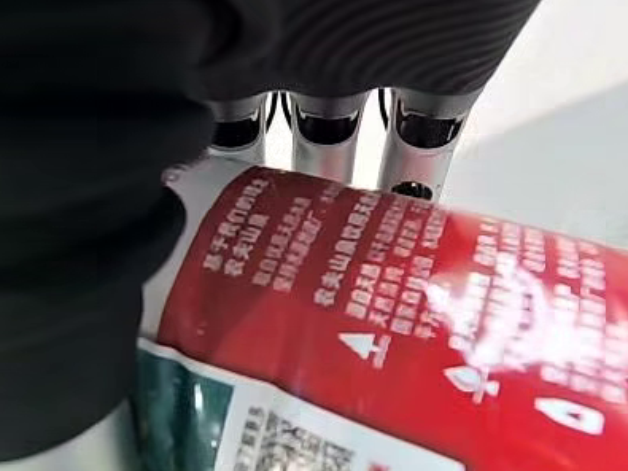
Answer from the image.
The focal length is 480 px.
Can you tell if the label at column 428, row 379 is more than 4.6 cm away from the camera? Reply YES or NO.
YES
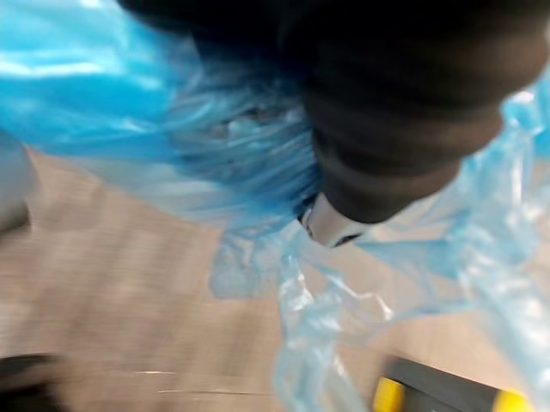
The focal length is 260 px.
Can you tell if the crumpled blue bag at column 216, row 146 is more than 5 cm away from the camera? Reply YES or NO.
YES
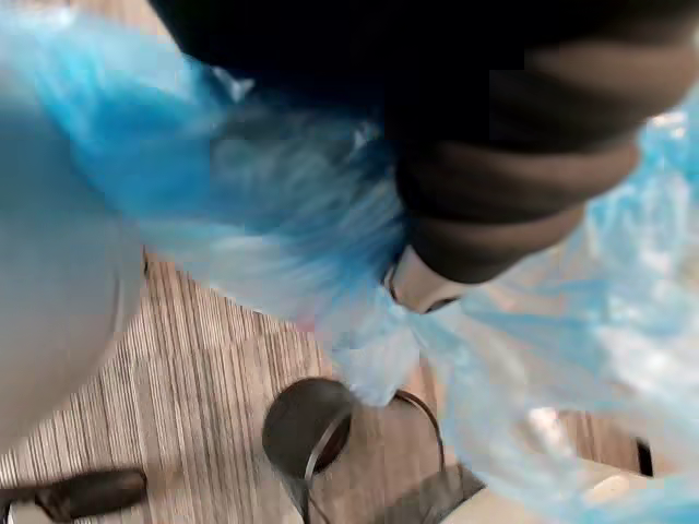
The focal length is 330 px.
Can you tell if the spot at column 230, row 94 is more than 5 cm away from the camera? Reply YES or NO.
YES
